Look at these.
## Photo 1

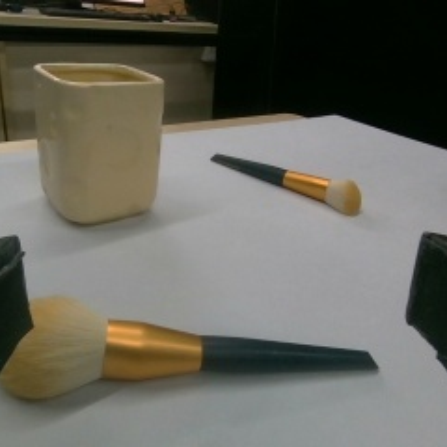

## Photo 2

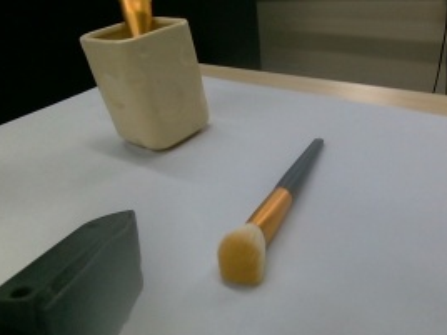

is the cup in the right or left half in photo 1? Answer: left
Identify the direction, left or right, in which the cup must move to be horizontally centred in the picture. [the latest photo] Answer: right
